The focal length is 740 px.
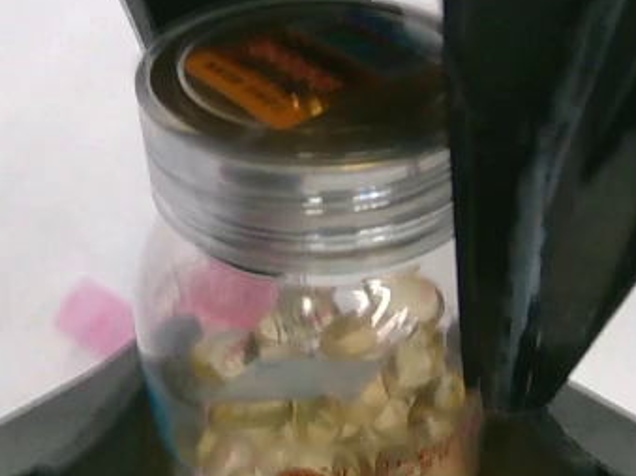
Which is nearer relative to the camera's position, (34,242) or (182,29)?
(182,29)

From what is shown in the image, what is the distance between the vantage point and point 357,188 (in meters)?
0.075

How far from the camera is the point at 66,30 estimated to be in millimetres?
493

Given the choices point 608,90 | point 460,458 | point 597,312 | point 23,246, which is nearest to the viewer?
point 608,90

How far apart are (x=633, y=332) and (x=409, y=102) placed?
0.311m

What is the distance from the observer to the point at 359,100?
0.080 meters

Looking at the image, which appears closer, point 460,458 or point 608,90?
point 608,90

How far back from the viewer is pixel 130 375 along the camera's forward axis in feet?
0.348

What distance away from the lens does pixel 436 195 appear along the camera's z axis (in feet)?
0.259

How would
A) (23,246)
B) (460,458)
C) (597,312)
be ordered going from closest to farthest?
(597,312) < (460,458) < (23,246)

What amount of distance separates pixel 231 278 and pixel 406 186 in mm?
23

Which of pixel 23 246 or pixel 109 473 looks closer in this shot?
pixel 109 473

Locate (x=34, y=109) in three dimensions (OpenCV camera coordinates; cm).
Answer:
(-17.7, -8.0, 46.2)

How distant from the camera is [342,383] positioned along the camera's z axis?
8.7 centimetres

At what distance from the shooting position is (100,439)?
0.275 ft

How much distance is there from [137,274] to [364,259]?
33.2 centimetres

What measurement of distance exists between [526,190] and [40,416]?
6.4cm

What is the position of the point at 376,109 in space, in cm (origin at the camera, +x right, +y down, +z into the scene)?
(0.6, -1.4, 7.8)

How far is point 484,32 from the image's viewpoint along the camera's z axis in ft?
0.183

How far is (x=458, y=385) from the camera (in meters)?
0.095

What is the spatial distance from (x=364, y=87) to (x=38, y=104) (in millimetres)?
428

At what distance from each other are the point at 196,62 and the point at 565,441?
6.0 centimetres

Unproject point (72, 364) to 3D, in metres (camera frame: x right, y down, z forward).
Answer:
(-0.124, 0.064, 0.375)
